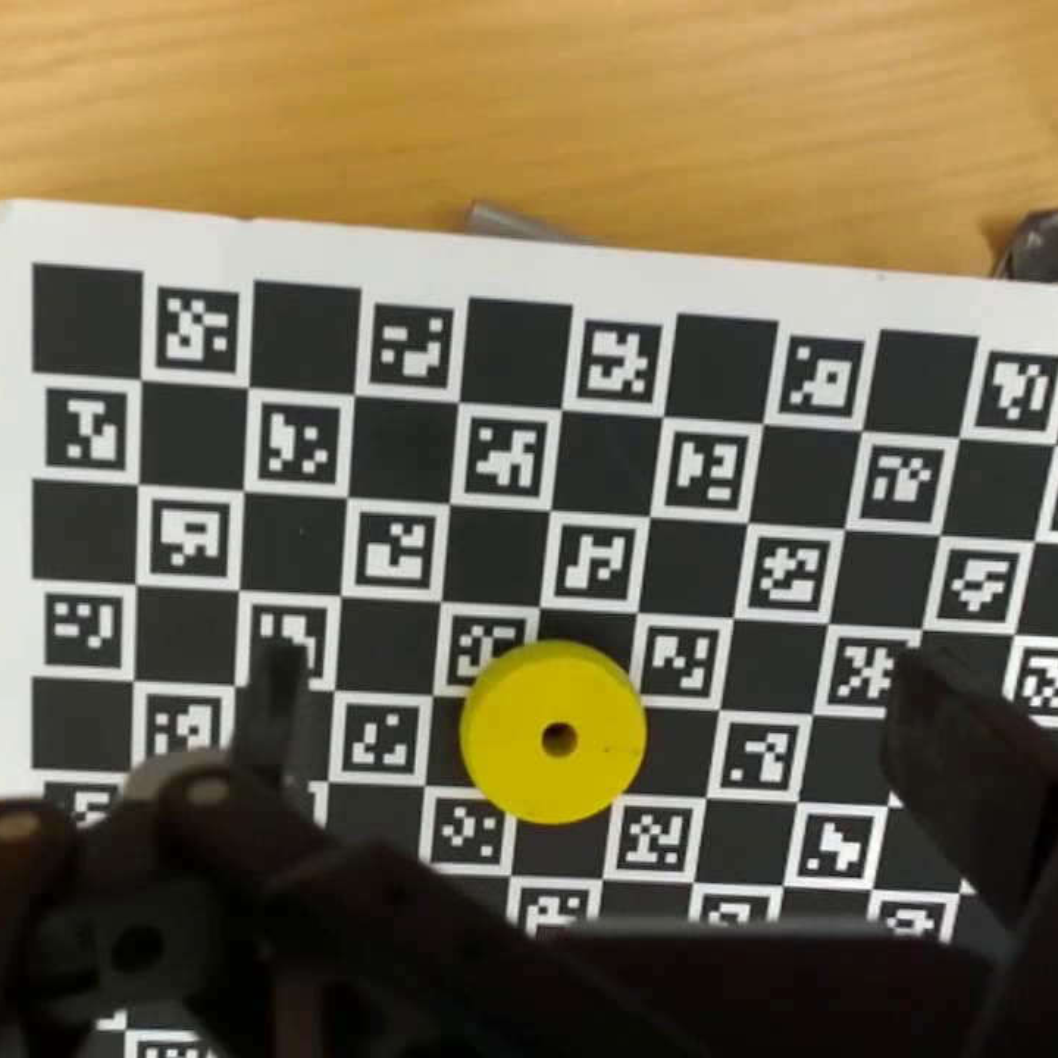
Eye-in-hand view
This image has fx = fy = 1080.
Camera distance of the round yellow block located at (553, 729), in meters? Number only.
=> 0.215
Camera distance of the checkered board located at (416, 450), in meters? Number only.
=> 0.204
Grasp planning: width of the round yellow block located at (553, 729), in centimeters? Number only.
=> 3.5
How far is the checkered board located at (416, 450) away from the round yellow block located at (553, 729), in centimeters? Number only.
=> 6.2
